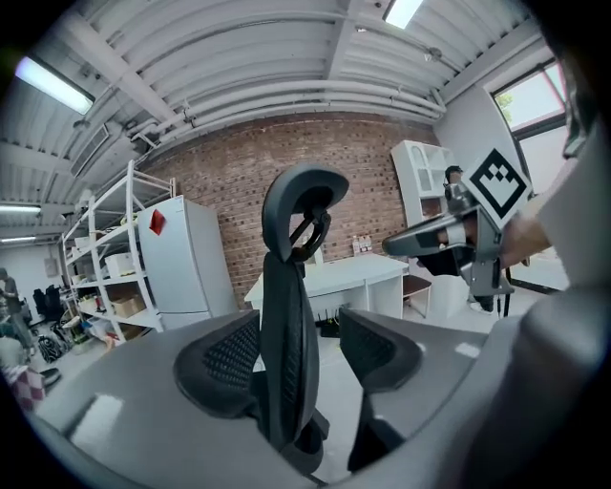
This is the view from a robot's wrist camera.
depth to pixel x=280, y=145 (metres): 1.43
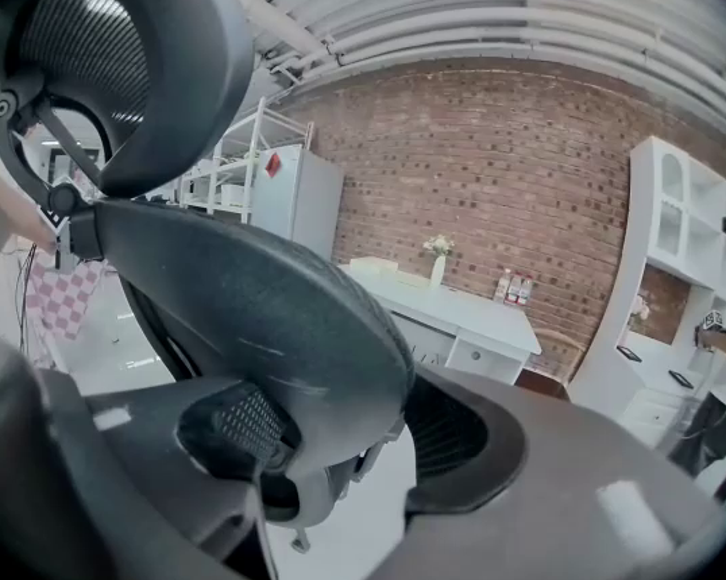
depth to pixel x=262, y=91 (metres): 1.71
